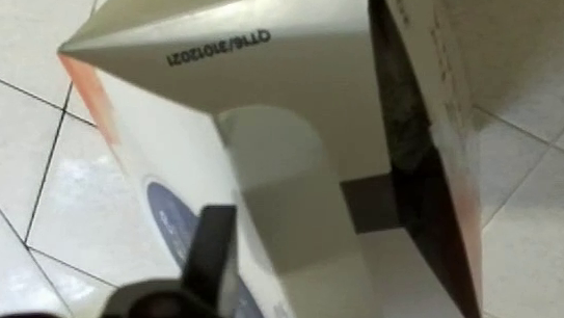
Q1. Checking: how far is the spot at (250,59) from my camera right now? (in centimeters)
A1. 20.5

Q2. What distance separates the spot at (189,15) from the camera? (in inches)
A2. 8.1

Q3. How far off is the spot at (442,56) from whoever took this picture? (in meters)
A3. 0.256

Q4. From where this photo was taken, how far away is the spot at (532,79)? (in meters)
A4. 0.332

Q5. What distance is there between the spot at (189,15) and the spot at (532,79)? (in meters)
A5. 0.184

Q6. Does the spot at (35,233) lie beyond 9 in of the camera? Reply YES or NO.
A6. YES

